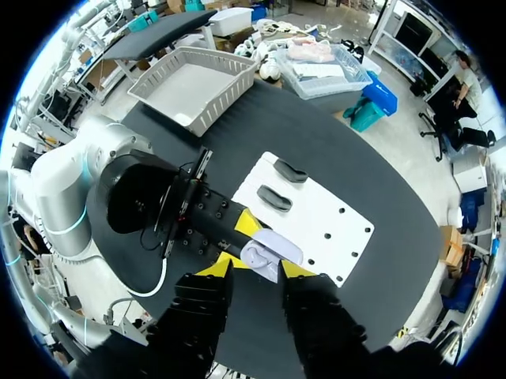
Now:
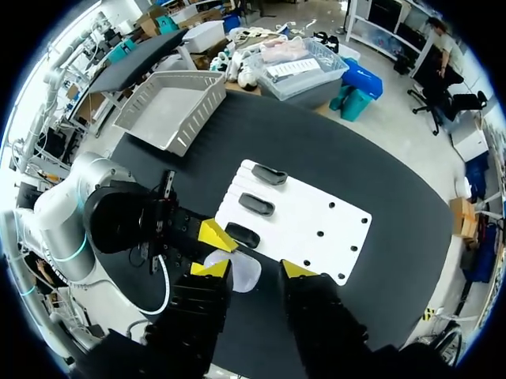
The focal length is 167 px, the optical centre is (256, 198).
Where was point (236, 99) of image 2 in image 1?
[261, 89]
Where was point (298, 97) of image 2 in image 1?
[320, 100]
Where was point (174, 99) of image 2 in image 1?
[197, 78]
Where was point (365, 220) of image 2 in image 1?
[368, 230]
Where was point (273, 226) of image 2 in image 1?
[286, 221]
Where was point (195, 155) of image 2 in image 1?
[214, 137]
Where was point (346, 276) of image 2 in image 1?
[344, 279]
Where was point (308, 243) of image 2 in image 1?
[315, 243]
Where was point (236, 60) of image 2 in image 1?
[260, 51]
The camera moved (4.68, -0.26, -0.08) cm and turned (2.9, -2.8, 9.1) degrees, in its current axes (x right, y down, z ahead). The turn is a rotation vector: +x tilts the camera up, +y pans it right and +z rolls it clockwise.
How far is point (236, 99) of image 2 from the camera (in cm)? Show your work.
Same point in image 1: (261, 89)
Lens distortion: too large to triangulate
Depth ~ 39.2 cm
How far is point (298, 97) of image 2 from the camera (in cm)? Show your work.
Same point in image 1: (320, 100)
Lens distortion: too large to triangulate
Depth ~ 52.3 cm
